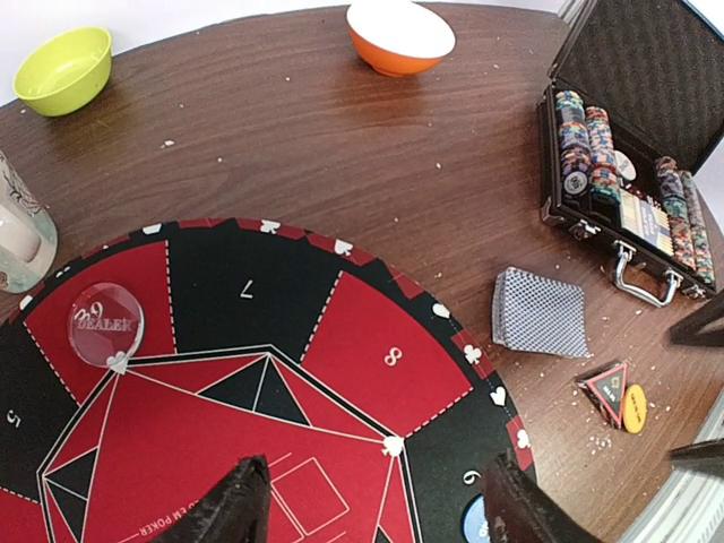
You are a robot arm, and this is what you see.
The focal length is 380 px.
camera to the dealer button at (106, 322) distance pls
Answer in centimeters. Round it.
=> 23 centimeters
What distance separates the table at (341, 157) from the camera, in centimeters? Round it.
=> 32 centimeters
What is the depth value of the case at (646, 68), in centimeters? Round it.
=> 36 centimeters
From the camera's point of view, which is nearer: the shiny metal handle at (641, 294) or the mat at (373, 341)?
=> The mat
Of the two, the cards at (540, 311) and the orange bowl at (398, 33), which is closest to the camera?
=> The cards
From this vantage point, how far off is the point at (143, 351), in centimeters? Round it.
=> 23 centimeters
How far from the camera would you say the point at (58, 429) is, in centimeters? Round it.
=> 19 centimeters
